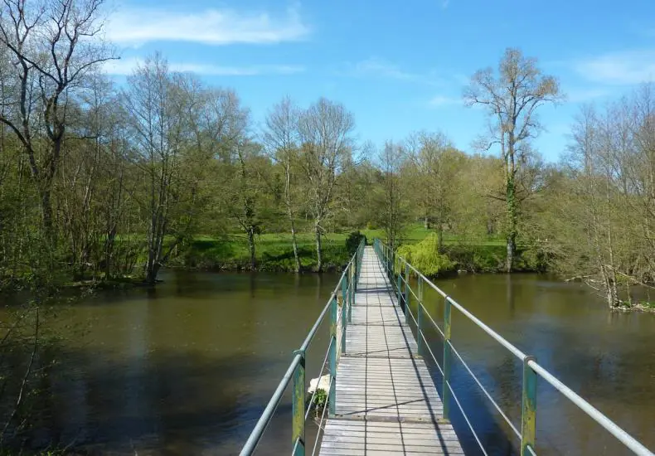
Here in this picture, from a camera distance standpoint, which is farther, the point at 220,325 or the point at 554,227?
the point at 554,227

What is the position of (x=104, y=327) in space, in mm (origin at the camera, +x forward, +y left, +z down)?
(15508, 6858, 3041)

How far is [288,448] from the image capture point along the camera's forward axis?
789 cm

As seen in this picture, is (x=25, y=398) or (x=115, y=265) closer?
(x=25, y=398)

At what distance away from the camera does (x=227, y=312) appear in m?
18.3

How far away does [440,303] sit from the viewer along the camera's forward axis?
69.9ft

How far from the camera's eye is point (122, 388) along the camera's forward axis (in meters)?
10.3

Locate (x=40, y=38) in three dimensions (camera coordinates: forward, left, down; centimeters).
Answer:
(1900, 1080, -712)

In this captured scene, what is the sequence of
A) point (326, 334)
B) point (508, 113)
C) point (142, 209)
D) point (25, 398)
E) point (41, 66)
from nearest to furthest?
point (25, 398) → point (326, 334) → point (41, 66) → point (142, 209) → point (508, 113)

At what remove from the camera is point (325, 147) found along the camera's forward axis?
3206 cm

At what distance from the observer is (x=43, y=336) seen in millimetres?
8297

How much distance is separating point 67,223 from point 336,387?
1885 cm

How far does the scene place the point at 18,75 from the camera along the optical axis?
17891 mm

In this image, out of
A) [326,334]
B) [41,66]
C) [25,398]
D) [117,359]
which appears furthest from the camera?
[41,66]

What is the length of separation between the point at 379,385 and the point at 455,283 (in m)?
21.5

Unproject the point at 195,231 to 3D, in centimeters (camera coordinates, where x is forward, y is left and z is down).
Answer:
(2778, 727, 21)

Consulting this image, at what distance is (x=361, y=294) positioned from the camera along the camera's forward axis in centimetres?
1391

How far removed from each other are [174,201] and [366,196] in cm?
1321

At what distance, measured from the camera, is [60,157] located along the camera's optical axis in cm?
1917

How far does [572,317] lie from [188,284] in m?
17.4

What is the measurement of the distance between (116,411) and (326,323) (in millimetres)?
8266

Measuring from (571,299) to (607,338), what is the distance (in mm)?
7250

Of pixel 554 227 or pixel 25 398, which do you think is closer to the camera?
pixel 25 398
